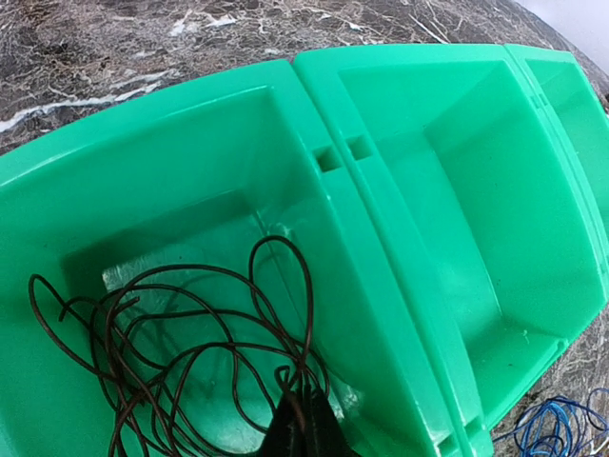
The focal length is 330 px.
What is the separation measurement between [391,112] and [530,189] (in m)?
0.08

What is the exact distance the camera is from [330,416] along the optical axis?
0.07 meters

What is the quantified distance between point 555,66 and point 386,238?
0.20m

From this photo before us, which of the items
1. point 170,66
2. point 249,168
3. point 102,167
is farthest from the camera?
point 170,66

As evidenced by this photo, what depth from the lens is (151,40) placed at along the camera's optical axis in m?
0.17

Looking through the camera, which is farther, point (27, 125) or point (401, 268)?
point (27, 125)

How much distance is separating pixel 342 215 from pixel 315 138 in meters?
0.02

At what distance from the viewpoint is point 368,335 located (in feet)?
0.28

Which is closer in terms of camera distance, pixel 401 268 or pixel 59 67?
pixel 401 268

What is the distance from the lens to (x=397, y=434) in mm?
89

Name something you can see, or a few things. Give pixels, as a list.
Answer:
- black cable [181, 343]

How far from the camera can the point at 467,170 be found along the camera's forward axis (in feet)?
0.57

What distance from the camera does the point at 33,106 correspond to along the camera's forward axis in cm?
13.8

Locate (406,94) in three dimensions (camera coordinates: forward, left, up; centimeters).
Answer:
(12.8, -4.8, 5.8)

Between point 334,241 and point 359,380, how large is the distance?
55 millimetres

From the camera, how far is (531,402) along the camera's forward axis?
0.17 meters

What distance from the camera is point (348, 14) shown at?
207 millimetres

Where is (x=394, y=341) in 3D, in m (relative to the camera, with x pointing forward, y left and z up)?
(0.077, -0.025, -0.028)
